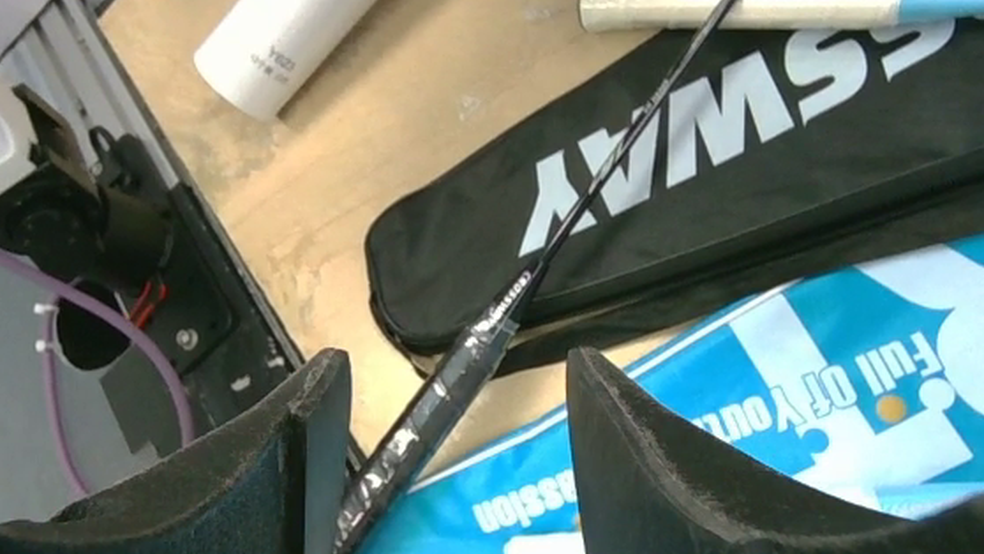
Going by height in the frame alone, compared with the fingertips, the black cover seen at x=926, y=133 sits higher.
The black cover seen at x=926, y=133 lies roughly 0.303 metres from the fingertips.
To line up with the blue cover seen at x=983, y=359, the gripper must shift right.
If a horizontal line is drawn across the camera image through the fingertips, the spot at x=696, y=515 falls below it.
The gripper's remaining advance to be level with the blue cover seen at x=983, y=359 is 0.092 metres.
